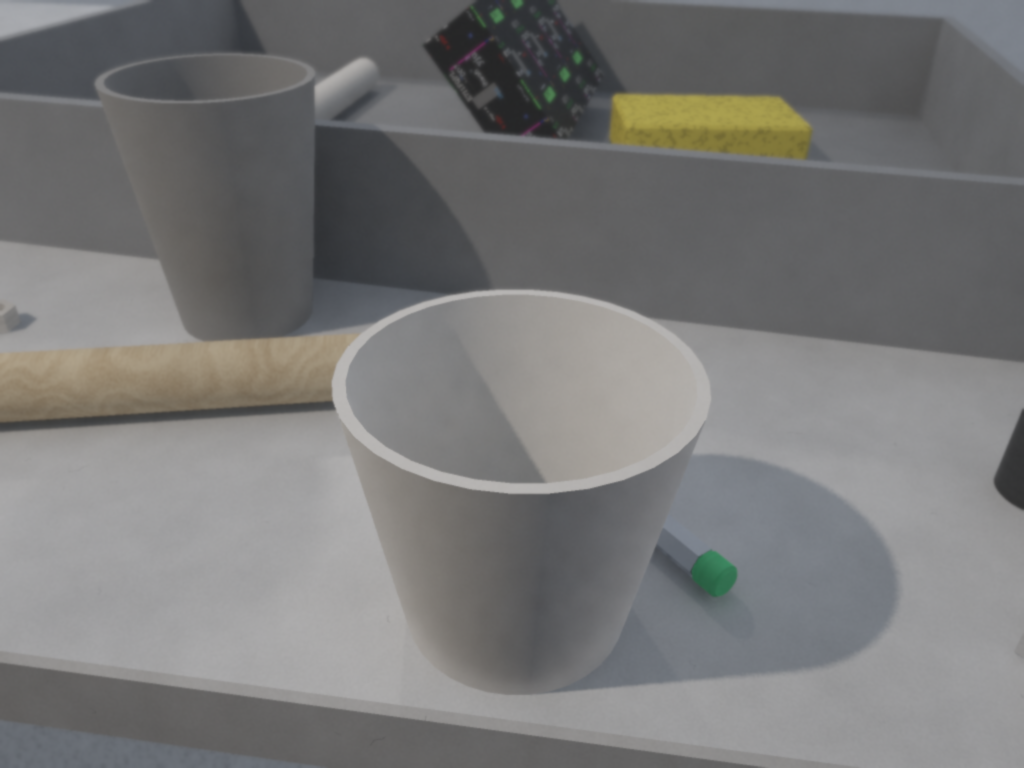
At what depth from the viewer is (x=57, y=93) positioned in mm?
558

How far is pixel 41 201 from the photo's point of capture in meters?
0.42

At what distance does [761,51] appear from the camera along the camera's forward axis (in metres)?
0.68

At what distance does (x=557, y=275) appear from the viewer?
1.259 ft

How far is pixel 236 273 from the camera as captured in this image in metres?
0.34

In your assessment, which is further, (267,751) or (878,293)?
(878,293)

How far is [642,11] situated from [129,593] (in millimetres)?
604

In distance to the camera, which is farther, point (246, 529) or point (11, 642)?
point (246, 529)

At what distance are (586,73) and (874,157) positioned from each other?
0.21 meters

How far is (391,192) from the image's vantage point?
380 mm

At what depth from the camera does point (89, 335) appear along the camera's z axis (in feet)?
1.19

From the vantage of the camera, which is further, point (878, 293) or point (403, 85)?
point (403, 85)

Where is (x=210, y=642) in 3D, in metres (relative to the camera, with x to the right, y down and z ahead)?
(-0.080, 0.069, 0.226)

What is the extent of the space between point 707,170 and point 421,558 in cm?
22.5

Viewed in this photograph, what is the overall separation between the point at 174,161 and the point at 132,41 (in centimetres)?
39.4

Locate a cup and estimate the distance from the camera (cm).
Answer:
(223, 184), 31.3 cm

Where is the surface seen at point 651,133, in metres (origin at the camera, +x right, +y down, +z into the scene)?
(0.084, -0.150, 0.508)

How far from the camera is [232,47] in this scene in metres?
0.76
